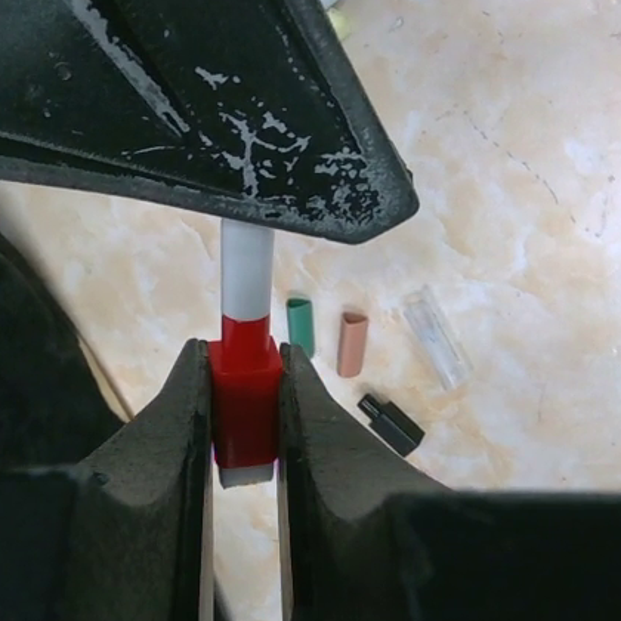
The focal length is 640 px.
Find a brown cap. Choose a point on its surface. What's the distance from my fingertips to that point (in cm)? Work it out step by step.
Where the fingertips would meet: at (251, 362), depth ≈ 14.9 cm
Brown cap: at (352, 346), depth ≈ 30.0 cm
Forward = object depth - fingertip depth = 30.0 - 14.9 = 15.1 cm
Right of the fingertips ≈ 4.7 cm
Down from the fingertips ≈ 1.2 cm
Total distance = sqrt(forward^2 + right^2 + down^2) = sqrt(15.1^2 + 4.7^2 + 1.2^2) = 15.9 cm
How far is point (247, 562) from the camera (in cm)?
41.0
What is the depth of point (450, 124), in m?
0.249
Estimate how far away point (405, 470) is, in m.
0.078
